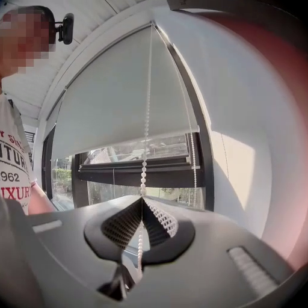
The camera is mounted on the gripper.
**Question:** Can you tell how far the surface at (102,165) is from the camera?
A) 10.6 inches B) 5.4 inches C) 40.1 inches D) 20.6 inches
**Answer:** D

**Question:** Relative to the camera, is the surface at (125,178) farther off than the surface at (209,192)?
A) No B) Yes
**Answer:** B

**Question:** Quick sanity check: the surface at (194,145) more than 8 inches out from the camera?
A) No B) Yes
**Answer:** B

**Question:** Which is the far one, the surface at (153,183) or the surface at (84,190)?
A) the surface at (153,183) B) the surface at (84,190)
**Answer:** B

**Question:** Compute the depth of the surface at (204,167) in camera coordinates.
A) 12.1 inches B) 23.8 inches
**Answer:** A

